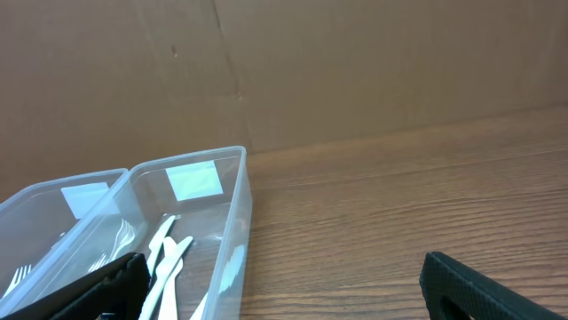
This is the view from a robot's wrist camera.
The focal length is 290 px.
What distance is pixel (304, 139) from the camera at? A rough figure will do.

0.64 metres

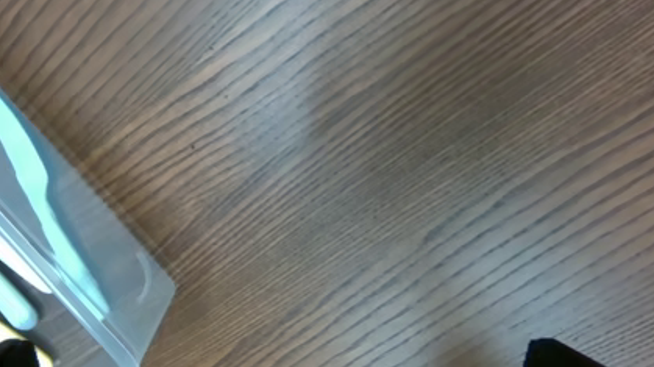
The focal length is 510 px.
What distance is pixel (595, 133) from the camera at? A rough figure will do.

0.30 metres

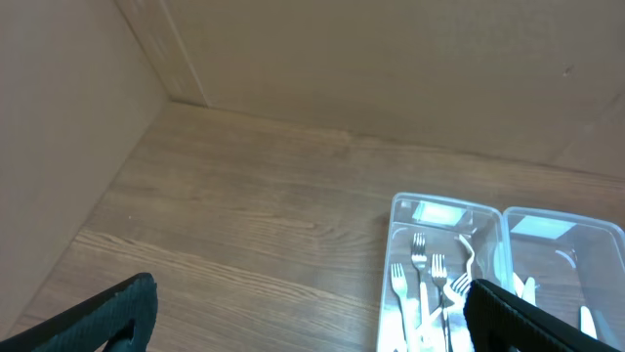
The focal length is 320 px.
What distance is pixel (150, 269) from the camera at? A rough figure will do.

0.60 metres

